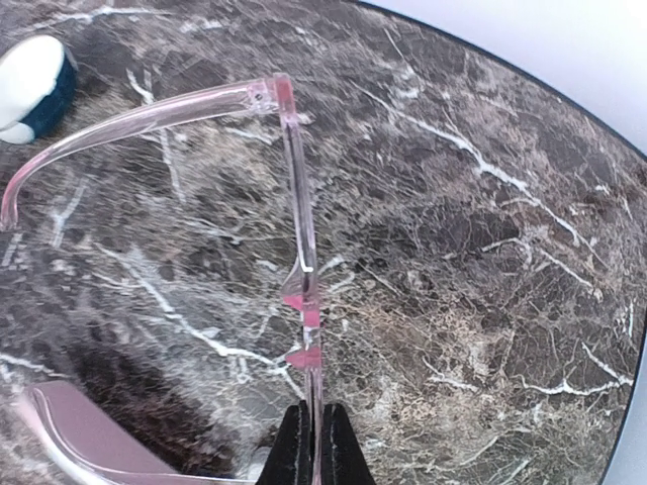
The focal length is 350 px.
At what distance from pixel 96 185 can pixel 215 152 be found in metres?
0.116

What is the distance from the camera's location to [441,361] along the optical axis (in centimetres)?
25.7

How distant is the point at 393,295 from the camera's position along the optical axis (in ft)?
0.871

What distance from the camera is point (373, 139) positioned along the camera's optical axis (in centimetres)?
29.0

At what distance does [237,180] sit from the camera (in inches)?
10.86

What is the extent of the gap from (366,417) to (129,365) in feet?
0.634

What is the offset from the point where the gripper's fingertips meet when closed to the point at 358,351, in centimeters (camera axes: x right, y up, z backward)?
(3.3, -3.1, -16.2)

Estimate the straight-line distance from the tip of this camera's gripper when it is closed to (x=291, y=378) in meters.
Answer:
0.164

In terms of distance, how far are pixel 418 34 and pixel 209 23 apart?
8.89 inches

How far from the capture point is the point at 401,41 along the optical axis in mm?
317

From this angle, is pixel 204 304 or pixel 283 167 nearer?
pixel 204 304

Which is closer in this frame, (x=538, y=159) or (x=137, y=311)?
(x=137, y=311)

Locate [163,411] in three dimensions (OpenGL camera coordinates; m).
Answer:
(-0.120, -0.134, -0.236)

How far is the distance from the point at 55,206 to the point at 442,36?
0.439m

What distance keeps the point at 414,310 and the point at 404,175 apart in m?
0.114

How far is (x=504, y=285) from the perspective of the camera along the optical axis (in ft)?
0.894

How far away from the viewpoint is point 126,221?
0.865ft

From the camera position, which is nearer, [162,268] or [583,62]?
[162,268]

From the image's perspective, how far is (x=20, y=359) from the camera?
0.759 ft

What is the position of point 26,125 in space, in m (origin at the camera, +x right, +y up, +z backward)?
(-0.255, 0.104, -0.222)

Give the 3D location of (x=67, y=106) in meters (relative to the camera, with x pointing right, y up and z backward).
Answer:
(-0.238, 0.131, -0.258)

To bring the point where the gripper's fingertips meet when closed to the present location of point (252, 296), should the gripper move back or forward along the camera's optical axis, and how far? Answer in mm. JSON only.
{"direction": "forward", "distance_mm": 165}

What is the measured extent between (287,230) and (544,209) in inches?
9.84

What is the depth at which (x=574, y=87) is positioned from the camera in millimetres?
318

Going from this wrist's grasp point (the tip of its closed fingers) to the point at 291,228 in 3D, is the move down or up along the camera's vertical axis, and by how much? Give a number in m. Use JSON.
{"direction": "up", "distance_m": 0.063}
